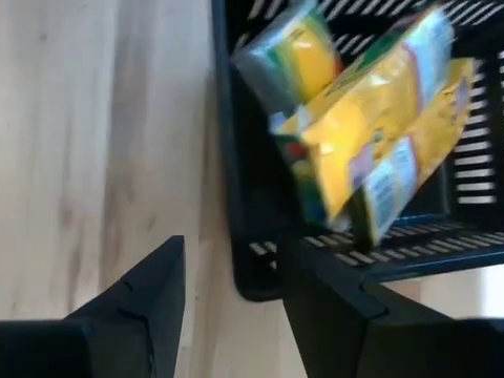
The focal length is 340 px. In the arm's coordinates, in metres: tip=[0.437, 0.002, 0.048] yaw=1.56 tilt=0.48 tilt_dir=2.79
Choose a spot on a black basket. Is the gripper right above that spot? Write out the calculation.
Black basket: at (463, 229)
Spot straight below the gripper: (236, 245)
Error right in the image ≈ 0.119 m
Error up in the image ≈ 0.003 m
Image right, in the arm's axes = (cos(yaw), sin(yaw)) = (cos(1.56), sin(1.56)) = (0.011, 1.000)
Image up, in the arm's axes = (-sin(yaw), cos(yaw)) = (-1.000, 0.011)
Move = error right · image right + error up · image up = 0.119 · (0.011, 1.000) + 0.003 · (-1.000, 0.011) = (-0.002, 0.119) m
Goal = tip + move = (0.437, 0.002) + (-0.002, 0.119) = (0.435, 0.121) m
Distance to move = √((-0.002)² + 0.119²) = 0.119 m
Lined up (within 0.02 m)? 0.119 ≥ 0.02, so no
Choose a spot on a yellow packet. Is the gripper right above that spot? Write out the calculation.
Yellow packet: at (395, 180)
Spot straight below the gripper: (236, 245)
Error right in the image ≈ 0.069 m
Error up in the image ≈ 0.024 m
Image right, in the arm's axes = (cos(yaw), sin(yaw)) = (cos(1.56), sin(1.56)) = (0.011, 1.000)
Image up, in the arm's axes = (-sin(yaw), cos(yaw)) = (-1.000, 0.011)
Move = error right · image right + error up · image up = 0.069 · (0.011, 1.000) + 0.024 · (-1.000, 0.011) = (-0.023, 0.069) m
Goal = tip + move = (0.437, 0.002) + (-0.023, 0.069) = (0.414, 0.071) m
Distance to move = √((-0.023)² + 0.069²) = 0.073 m
Lined up (within 0.02 m)? 0.073 ≥ 0.02, so no
